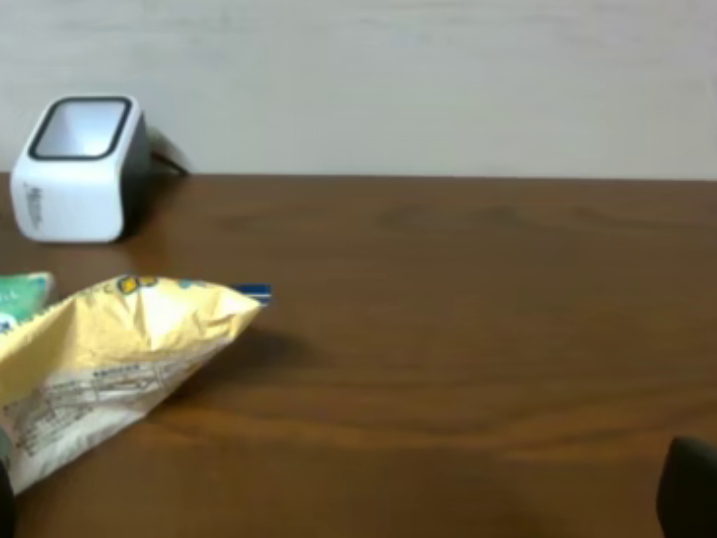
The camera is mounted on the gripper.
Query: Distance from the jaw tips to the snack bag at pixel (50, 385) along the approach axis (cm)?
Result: 16.4
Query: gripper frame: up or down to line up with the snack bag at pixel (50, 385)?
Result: down
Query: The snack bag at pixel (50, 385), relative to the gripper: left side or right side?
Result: left
